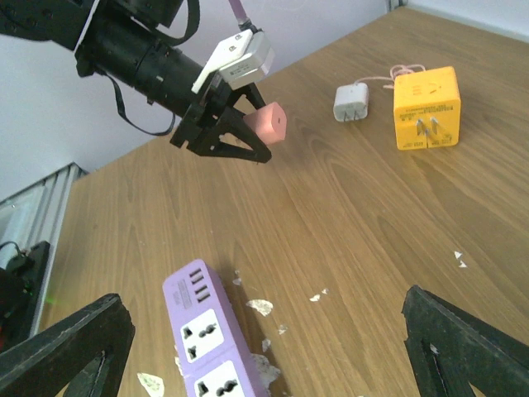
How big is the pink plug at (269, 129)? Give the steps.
True size ≈ 3.9 cm
Edges: (260, 108), (276, 142)
Size in the image = √((276 - 260)² + (142 - 108)²) = 38 px
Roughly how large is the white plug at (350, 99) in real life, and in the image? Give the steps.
True size ≈ 4.8 cm
Edges: (350, 84), (350, 120)
Size in the image = 120 - 84 = 36 px
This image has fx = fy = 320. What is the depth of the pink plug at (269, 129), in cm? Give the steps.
Distance from the camera = focal length · true size / size in the image = 320 · 3.9 / 38 = 32.8 cm
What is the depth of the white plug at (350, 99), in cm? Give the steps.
Distance from the camera = focal length · true size / size in the image = 320 · 4.8 / 36 = 42.7 cm
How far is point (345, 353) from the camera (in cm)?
24.9
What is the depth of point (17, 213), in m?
0.606
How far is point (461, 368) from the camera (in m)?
0.069
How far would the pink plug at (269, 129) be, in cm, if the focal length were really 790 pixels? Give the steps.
Distance from the camera = focal length · true size / size in the image = 790 · 3.9 / 38 = 81.1 cm
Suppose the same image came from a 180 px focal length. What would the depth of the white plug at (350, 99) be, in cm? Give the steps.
Distance from the camera = focal length · true size / size in the image = 180 · 4.8 / 36 = 24.0 cm
